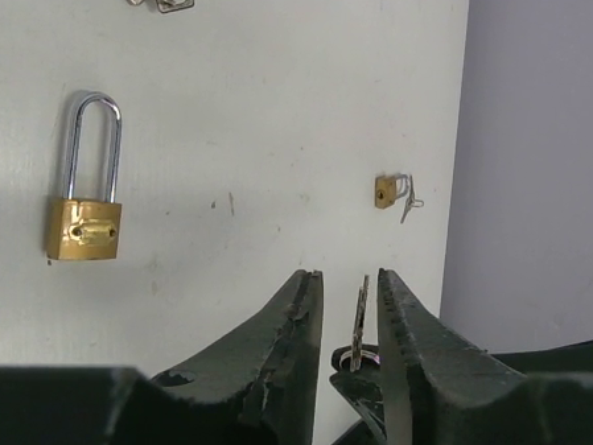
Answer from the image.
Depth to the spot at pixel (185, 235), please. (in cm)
about 30 cm

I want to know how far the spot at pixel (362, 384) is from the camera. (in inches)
about 7 in

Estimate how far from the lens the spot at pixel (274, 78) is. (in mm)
about 347 mm

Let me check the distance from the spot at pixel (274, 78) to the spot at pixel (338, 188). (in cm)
about 13 cm

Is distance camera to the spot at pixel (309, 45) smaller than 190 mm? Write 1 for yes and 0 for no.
0

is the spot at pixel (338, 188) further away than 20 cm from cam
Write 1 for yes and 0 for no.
1

